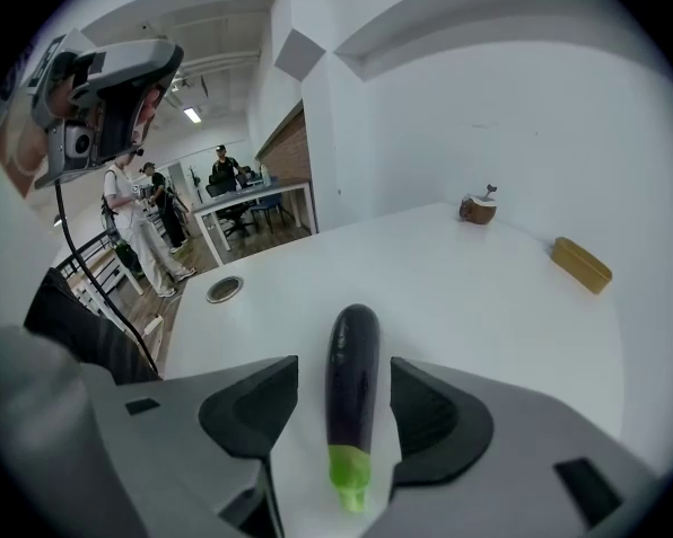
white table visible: Yes
